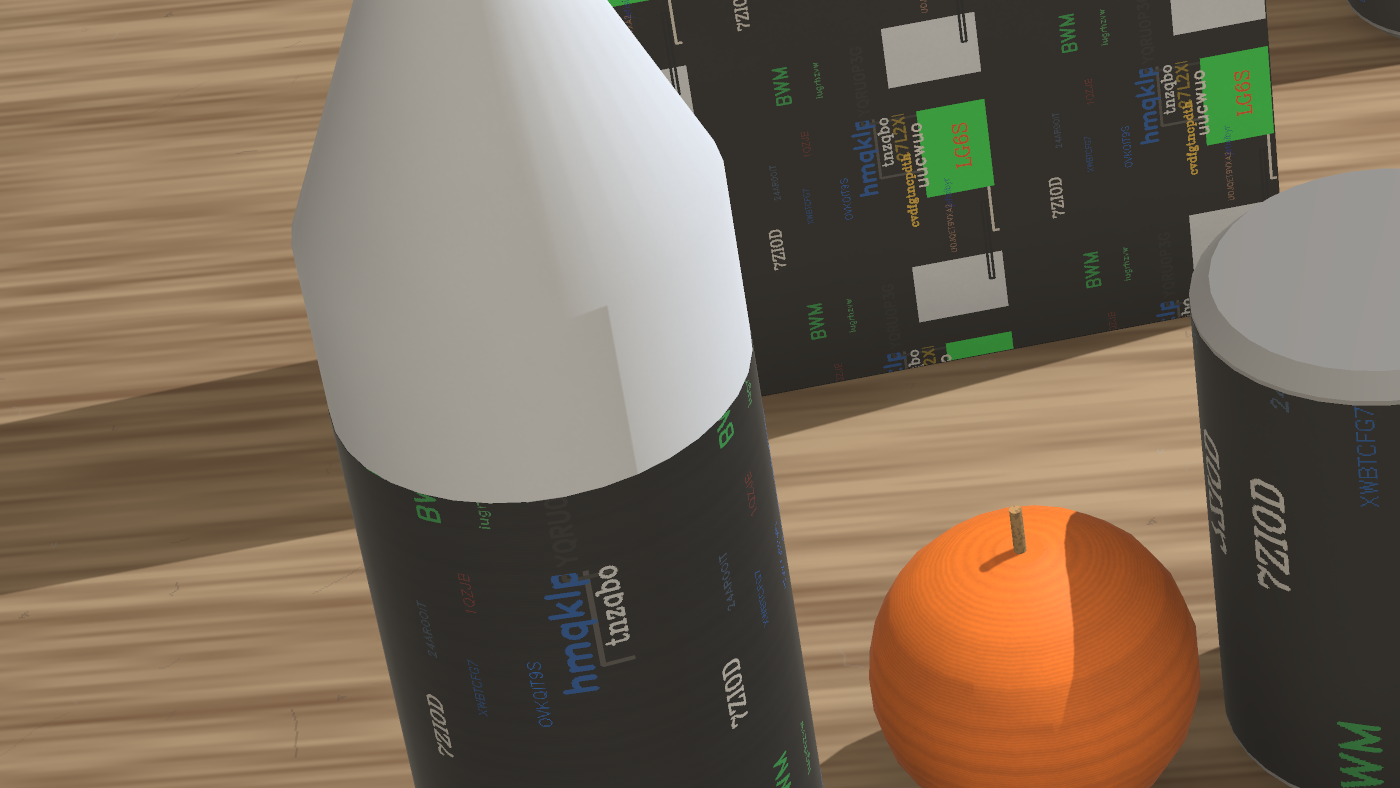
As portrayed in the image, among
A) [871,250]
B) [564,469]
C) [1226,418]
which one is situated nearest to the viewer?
[564,469]

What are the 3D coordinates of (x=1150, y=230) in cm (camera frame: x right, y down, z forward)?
(10.2, -3.7, 103.4)

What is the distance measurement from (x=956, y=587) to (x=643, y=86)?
16.3cm

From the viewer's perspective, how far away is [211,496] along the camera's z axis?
1.046 meters

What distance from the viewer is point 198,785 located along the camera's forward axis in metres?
0.965

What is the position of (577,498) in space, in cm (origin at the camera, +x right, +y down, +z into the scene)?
(-2.1, 1.8, 78.0)

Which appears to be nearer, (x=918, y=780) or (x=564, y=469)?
(x=564, y=469)

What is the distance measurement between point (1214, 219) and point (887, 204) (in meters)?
0.076

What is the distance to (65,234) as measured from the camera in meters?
1.141

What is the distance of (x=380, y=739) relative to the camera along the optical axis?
3.178ft

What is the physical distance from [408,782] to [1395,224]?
9.39 inches

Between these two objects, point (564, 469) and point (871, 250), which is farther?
point (871, 250)

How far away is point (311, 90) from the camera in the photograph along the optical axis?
1180 mm

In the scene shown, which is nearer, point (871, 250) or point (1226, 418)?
point (1226, 418)

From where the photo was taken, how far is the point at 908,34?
0.995 meters

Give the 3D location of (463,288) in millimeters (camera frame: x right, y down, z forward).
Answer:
(-39, -17, 757)

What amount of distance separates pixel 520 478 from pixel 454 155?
0.196 ft

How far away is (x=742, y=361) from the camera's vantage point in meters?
0.797

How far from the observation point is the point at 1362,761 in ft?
2.943

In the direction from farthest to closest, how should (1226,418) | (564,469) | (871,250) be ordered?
(871,250) → (1226,418) → (564,469)

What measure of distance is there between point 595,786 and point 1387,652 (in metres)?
0.164

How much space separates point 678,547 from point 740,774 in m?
0.056

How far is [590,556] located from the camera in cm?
78.8
